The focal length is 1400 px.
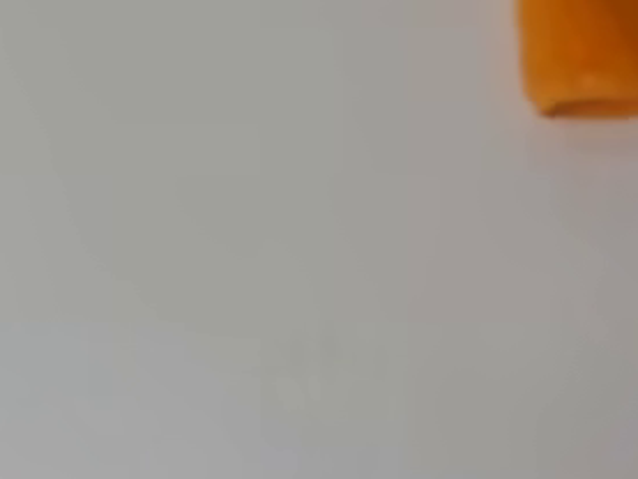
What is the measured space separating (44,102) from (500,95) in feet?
0.39

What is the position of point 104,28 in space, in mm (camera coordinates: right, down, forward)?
(-56, -55, 368)

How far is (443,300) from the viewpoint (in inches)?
13.26

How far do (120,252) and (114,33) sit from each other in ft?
0.19

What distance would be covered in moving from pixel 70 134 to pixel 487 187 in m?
0.11

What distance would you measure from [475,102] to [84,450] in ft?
0.42

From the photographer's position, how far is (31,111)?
0.36 m

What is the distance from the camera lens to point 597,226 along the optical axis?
0.34 meters

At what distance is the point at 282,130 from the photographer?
35.3 cm

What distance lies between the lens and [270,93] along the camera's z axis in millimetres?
356

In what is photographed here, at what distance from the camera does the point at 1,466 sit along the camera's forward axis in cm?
34.3

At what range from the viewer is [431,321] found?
1.102 feet

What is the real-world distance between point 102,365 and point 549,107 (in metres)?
0.13

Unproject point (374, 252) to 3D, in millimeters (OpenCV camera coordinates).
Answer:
(13, 3, 342)

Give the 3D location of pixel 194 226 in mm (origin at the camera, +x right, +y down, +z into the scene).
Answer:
(-31, -3, 350)

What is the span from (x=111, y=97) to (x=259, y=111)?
3.9cm

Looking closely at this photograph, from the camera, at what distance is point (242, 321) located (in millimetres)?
343

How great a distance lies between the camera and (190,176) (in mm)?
354
